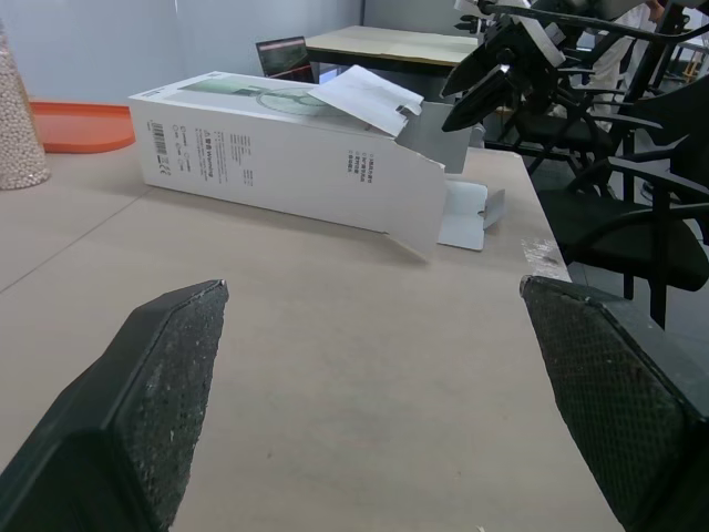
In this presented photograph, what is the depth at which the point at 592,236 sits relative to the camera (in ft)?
3.14

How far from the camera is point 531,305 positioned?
10.0 cm

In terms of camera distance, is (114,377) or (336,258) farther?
(336,258)

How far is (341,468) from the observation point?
0.19 meters

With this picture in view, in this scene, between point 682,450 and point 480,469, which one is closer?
point 682,450

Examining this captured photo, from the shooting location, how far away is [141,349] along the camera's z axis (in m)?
0.07

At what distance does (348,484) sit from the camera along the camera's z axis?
7.40 inches

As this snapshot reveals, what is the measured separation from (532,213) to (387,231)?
0.19 m

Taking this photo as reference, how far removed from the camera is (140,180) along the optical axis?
17.24 inches

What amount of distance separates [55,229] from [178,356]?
13.59 inches

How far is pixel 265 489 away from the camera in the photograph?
0.18m

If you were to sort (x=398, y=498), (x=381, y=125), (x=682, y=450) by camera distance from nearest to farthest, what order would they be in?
(x=682, y=450) < (x=398, y=498) < (x=381, y=125)

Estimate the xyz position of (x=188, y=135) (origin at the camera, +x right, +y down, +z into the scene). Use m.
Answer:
(-0.140, -0.110, 0.368)

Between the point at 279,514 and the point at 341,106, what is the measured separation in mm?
278

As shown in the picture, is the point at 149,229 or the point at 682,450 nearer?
the point at 682,450

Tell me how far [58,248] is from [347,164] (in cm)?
22.6

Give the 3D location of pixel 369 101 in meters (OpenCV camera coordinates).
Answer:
(0.013, -0.142, 0.374)

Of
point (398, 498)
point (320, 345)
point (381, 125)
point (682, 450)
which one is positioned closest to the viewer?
point (682, 450)

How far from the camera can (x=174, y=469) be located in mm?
69

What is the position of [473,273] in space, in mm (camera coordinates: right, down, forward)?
(94, 5, 345)

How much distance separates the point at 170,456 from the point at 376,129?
12.23 inches

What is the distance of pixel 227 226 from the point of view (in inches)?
14.33
